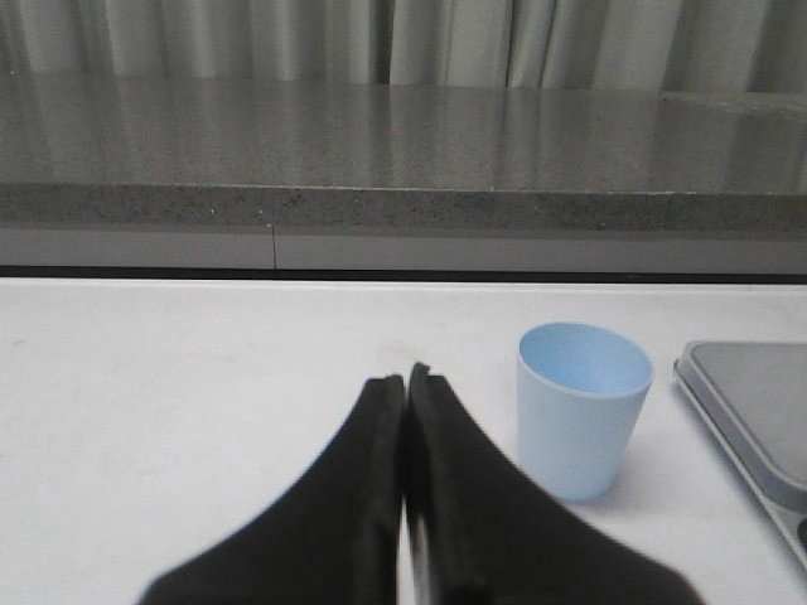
Width of the cup greater than 4cm?
yes

So how long's the cup (cm)? A rough figure will do.
about 10cm

